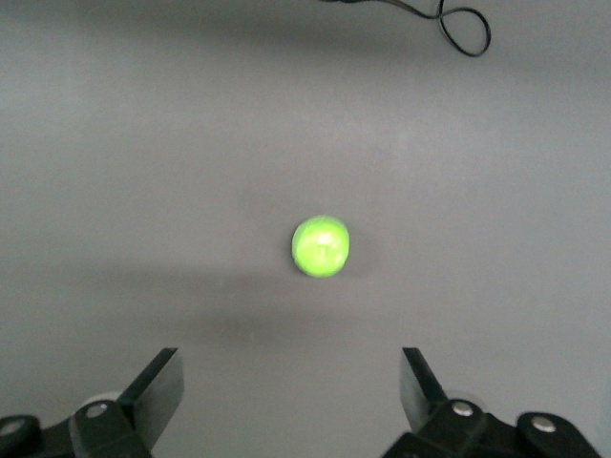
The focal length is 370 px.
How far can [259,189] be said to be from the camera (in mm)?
481

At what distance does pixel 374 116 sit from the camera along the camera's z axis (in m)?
0.47

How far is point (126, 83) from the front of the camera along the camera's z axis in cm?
46.1

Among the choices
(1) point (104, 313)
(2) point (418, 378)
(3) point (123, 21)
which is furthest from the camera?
(1) point (104, 313)

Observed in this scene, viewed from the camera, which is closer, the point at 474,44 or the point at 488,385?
the point at 474,44

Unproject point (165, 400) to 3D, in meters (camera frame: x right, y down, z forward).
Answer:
(-0.052, 0.062, 0.134)

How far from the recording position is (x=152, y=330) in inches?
19.85

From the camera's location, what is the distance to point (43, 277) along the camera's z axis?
49.2 centimetres

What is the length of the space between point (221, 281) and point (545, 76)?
498 millimetres

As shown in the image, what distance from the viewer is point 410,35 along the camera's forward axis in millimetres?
459

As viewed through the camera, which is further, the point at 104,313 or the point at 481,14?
the point at 104,313

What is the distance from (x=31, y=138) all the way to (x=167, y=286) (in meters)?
0.26

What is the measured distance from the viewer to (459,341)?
1.684ft

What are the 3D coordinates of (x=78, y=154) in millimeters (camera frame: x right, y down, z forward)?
(-295, -98, 471)

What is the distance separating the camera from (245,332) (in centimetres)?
50.7

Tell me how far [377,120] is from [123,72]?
326 mm

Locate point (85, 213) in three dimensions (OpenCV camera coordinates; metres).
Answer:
(-0.292, -0.023, 0.482)

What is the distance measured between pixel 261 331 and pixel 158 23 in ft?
1.37

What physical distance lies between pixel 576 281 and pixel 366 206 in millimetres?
311

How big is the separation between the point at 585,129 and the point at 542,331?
279 mm

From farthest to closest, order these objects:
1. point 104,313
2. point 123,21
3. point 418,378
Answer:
point 104,313, point 123,21, point 418,378

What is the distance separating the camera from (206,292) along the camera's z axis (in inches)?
19.61

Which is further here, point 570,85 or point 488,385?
point 488,385
